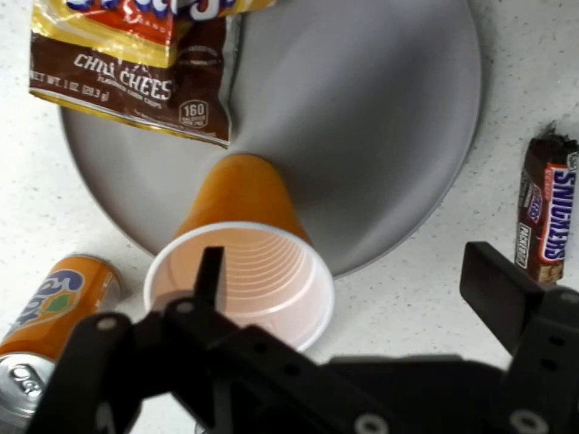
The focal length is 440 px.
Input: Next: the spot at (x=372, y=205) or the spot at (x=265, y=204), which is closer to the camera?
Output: The spot at (x=265, y=204)
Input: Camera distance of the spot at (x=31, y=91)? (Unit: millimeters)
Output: 249mm
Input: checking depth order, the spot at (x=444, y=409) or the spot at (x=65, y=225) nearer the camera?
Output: The spot at (x=444, y=409)
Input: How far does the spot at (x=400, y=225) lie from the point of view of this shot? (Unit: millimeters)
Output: 329mm
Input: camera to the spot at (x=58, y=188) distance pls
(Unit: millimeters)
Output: 307mm
